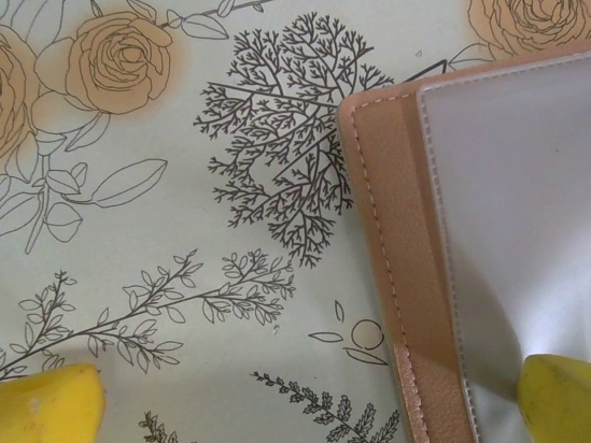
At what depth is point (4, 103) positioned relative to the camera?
0.106 m

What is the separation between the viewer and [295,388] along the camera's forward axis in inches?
3.87

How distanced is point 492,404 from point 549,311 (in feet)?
0.082

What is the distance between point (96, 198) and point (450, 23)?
0.316 ft

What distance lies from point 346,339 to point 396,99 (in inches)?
2.23

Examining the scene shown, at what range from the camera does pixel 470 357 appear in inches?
3.67

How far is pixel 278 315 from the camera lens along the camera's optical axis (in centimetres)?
9.9

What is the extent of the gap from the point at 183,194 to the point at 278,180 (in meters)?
0.023

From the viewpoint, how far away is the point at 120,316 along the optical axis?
10.1 cm

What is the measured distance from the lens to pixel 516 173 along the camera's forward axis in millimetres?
93

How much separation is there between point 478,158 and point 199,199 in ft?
0.214

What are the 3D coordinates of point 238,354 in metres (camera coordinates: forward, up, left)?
(0.099, -0.032, 0.014)

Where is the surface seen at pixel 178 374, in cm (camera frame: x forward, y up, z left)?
(10.0, -3.7, 2.8)

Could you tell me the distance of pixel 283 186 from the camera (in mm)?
101

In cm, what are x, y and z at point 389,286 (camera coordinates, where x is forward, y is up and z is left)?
(9.5, -1.5, -2.1)

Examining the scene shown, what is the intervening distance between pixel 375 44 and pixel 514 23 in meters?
0.034

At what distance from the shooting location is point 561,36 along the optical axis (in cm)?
9.9

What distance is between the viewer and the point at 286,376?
98 millimetres
